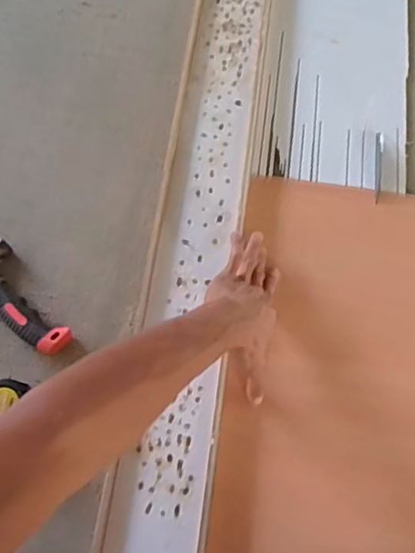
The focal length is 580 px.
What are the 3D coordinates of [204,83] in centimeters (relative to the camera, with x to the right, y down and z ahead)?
(-0.5, -27.1, 80.9)

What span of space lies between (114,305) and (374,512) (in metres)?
0.379

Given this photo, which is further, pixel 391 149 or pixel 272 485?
pixel 391 149

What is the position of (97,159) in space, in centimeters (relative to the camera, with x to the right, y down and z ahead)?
(-15.1, -16.0, 79.4)

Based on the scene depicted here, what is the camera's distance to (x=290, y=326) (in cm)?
70.3

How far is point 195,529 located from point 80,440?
29.1cm

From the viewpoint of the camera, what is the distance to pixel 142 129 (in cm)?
79.8

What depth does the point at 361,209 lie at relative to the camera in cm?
72.2

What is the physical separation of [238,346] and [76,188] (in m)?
0.352

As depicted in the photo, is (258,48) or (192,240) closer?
(192,240)

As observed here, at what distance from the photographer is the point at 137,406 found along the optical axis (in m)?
0.420

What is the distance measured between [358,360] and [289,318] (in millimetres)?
94

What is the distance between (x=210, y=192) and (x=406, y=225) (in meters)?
0.246

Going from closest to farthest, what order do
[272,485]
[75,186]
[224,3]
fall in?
1. [272,485]
2. [75,186]
3. [224,3]

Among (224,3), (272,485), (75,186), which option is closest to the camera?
(272,485)

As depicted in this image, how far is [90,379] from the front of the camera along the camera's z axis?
385 millimetres

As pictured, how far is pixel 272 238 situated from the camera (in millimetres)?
733

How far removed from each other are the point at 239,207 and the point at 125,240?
0.151 m

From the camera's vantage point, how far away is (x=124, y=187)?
30.45 inches

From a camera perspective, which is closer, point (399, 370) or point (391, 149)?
point (399, 370)

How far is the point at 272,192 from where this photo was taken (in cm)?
75.5

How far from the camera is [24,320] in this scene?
670 mm

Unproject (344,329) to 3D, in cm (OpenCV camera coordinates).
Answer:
(16.3, 6.3, 69.1)
